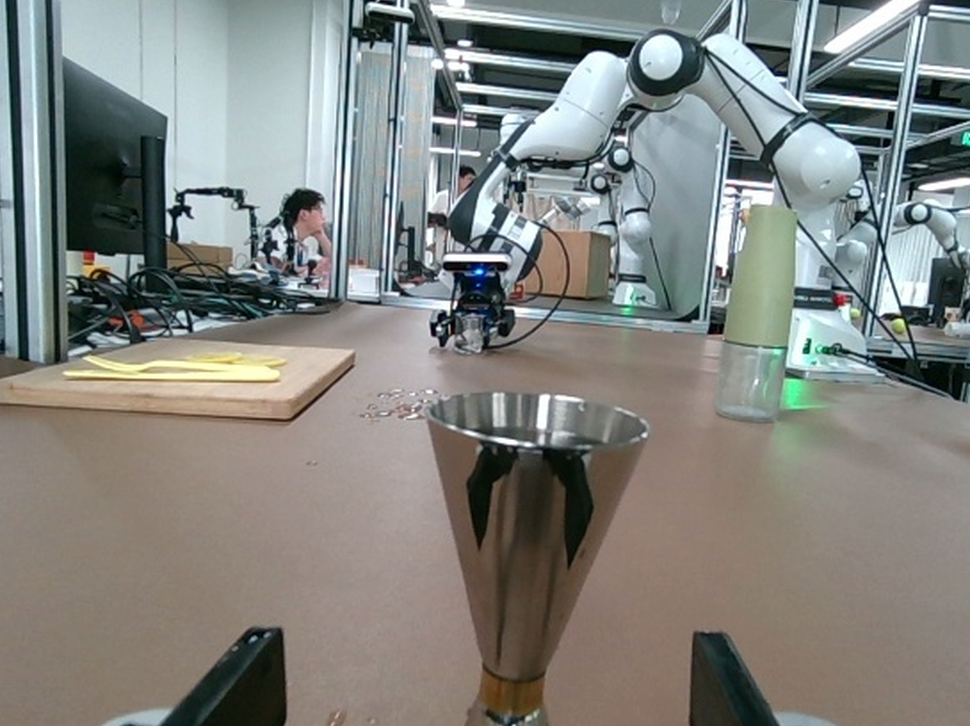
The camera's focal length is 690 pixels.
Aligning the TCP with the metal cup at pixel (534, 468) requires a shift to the right.
